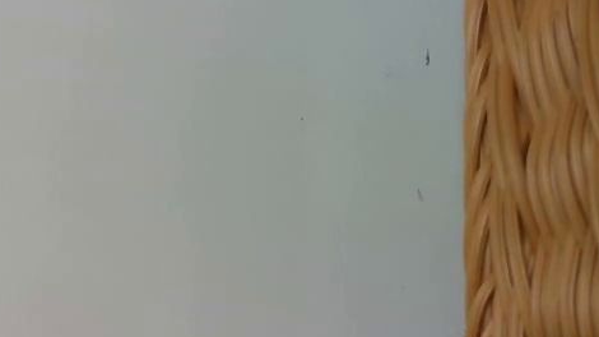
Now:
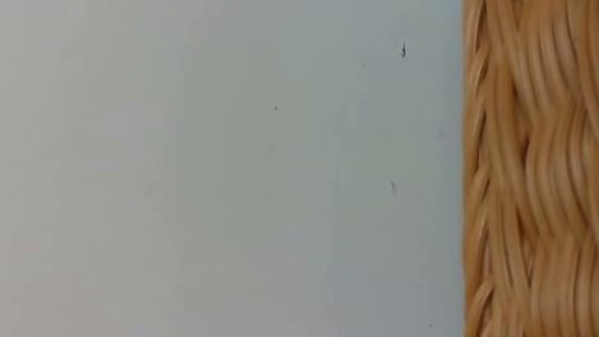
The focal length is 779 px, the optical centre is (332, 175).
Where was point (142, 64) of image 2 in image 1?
[167, 75]
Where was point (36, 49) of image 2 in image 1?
[65, 63]
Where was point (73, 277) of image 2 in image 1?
[104, 286]
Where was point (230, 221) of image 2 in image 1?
[256, 228]
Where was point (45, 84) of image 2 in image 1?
[74, 97]
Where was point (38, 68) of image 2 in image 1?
[67, 81]
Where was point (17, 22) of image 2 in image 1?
[46, 37]
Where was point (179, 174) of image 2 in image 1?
[205, 183]
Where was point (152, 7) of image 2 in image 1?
[176, 18]
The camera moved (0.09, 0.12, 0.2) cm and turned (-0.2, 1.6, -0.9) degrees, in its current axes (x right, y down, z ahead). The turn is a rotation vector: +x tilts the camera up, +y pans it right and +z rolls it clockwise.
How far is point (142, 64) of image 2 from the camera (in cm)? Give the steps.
In image 1: (167, 75)
Lens distortion: small
With the camera's turn undone = (167, 75) rotated by (0.2, -1.6, 0.9) degrees = (146, 69)
Parallax in y = 69 - 64 = 5 px, too small to triangulate
Depth by eye: about 27.1 cm
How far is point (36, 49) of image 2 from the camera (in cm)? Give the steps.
In image 1: (65, 63)
Lens distortion: small
With the camera's turn undone = (65, 63) rotated by (0.2, -1.6, 0.9) degrees = (42, 55)
Parallax in x = 42 - 36 = 6 px, too small to triangulate
Depth by eye: about 25.3 cm
